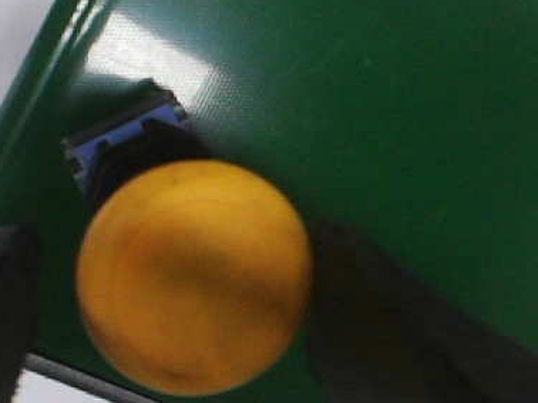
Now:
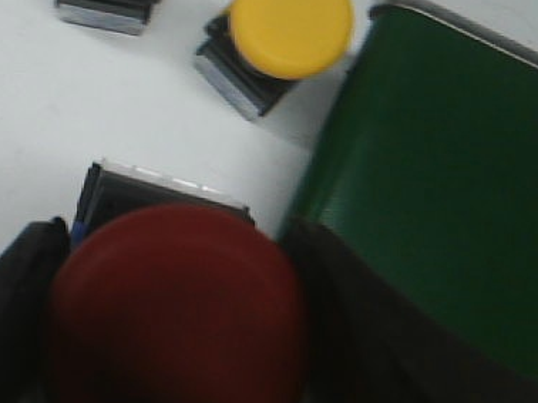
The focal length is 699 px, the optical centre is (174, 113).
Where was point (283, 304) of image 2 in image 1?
on the gripper
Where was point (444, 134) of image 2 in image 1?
out of view
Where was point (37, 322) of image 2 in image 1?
on the gripper
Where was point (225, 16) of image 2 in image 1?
out of view
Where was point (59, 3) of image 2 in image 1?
out of view
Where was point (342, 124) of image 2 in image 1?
out of view
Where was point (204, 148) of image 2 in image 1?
out of view
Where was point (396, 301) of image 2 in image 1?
on the gripper
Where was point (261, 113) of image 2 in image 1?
out of view
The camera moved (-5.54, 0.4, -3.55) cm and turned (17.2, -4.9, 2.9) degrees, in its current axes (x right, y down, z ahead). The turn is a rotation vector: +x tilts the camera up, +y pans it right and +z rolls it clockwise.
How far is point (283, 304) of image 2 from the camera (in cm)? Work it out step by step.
In image 1: it moves with the camera, so can't triangulate
Depth ≈ 9.9 cm
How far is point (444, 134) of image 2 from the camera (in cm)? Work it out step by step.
In image 1: out of view, so can't triangulate
Depth ≈ 22.1 cm
